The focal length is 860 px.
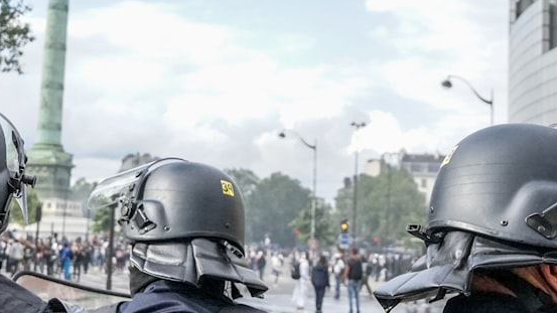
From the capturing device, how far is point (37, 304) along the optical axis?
210cm

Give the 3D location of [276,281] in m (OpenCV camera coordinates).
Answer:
(-0.11, 6.00, 41.50)

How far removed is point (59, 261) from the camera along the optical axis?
118 ft

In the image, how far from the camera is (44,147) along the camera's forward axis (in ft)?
212

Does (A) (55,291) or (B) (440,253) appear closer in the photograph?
(B) (440,253)

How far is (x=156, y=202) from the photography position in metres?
3.83

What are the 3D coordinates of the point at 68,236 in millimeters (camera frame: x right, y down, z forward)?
(-16152, 6137, 65859)

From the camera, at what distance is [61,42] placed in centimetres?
6529

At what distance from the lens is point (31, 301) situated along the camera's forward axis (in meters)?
2.11

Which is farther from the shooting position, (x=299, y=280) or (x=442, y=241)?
(x=299, y=280)

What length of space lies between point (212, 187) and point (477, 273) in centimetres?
189

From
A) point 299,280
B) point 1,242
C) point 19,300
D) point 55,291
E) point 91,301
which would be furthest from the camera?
point 1,242

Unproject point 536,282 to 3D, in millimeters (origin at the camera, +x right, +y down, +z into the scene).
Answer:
(621, 304, 2113)

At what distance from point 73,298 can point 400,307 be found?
23940 mm

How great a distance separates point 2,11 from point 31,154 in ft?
151

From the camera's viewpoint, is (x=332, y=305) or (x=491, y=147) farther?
(x=332, y=305)

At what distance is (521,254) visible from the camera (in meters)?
2.09

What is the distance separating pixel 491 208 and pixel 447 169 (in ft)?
0.61

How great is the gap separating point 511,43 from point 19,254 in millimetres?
46635

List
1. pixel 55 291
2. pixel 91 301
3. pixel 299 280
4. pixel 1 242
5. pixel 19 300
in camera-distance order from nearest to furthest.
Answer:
pixel 19 300 → pixel 55 291 → pixel 91 301 → pixel 299 280 → pixel 1 242

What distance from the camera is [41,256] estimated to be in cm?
3684

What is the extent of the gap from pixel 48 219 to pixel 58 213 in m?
1.93

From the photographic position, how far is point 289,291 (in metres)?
34.6
